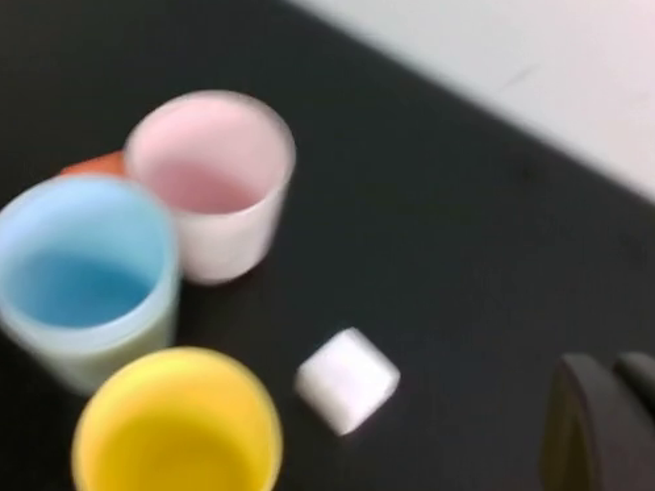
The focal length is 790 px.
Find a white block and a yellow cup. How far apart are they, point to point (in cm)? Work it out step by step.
White block: pixel (346, 379), depth ≈ 40.2 cm
Yellow cup: pixel (182, 425), depth ≈ 37.5 cm
Difference in the image plane ≈ 8.1 cm
Depth difference = 40.2 − 37.5 = 2.7 cm
Total distance = √(difference in the image plane² + depth difference²) = √(8.1² + 2.7²) = 8.5 cm
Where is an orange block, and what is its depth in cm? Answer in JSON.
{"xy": [109, 163], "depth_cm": 46.7}
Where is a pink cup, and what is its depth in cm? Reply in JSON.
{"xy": [211, 153], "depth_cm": 45.2}
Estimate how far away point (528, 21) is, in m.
0.488
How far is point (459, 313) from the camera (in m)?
0.451
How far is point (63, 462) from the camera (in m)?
0.389
